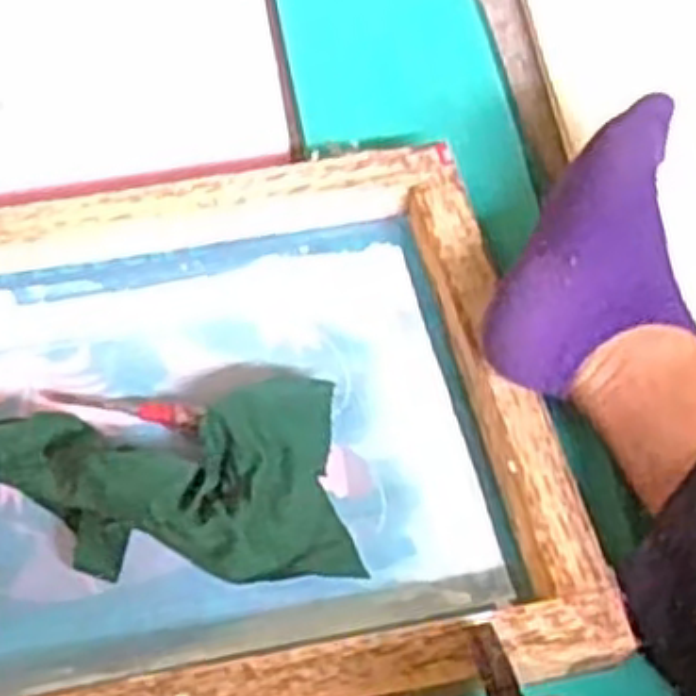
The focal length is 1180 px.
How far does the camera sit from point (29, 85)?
0.88 meters

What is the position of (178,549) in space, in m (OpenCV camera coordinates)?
(-0.100, 0.118, 0.688)

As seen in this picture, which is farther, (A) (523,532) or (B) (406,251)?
(B) (406,251)

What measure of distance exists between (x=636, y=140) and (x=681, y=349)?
0.15 meters

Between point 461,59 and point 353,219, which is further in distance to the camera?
point 461,59

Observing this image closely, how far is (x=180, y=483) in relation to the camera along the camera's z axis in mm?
693

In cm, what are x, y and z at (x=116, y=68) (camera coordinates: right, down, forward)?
(-18.3, -22.0, 90.6)

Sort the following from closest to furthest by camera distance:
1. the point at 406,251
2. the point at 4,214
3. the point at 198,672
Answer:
the point at 198,672, the point at 4,214, the point at 406,251

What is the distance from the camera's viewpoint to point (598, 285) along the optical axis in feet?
2.33

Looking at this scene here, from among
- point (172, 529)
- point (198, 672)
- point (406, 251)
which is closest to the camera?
point (198, 672)

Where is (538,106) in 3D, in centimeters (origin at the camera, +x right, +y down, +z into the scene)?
(14.6, -18.6, 91.6)

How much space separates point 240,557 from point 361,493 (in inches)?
3.42

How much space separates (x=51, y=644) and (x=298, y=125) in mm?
416

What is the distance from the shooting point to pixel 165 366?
758 mm

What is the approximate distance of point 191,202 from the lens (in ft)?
2.61

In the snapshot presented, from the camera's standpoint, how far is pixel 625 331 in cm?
70.5

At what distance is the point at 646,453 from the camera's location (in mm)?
677

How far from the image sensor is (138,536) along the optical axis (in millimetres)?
691

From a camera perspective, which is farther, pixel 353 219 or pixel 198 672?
pixel 353 219

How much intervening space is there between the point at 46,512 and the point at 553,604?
29.8cm

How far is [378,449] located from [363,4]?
0.39 m

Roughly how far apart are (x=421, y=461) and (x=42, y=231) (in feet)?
0.95

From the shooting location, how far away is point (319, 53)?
0.91m
